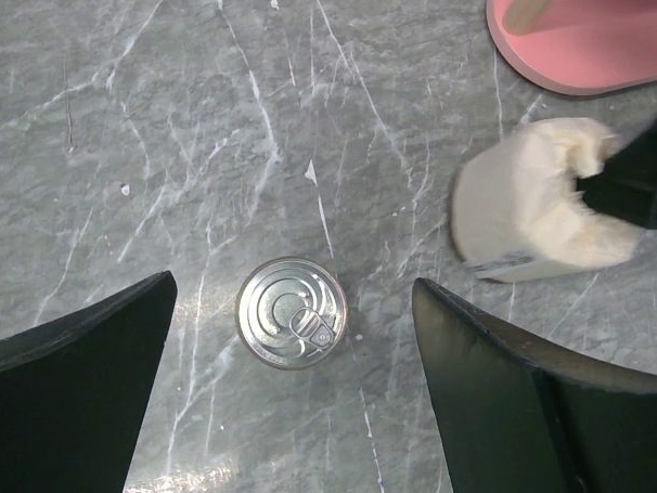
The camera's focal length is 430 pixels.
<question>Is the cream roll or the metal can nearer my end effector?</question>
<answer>metal can</answer>
